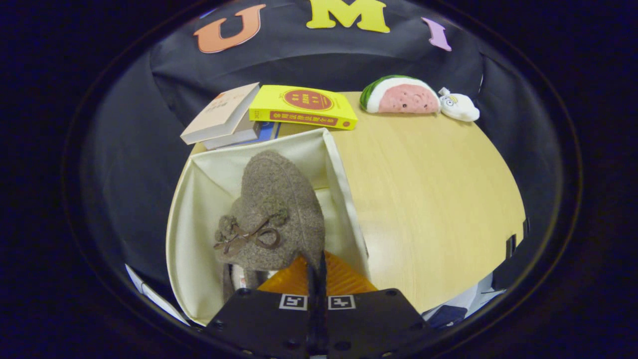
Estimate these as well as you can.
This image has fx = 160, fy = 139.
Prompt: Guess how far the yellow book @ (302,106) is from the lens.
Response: Estimated at 13.5in.

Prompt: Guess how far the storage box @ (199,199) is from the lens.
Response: Estimated at 6.4in.

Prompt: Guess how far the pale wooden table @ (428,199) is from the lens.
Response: Estimated at 11.2in.

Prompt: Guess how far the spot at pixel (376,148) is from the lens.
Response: Estimated at 14.2in.

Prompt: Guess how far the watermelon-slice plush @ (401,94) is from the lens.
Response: Estimated at 14.2in.

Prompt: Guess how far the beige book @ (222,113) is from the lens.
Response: Estimated at 12.0in.

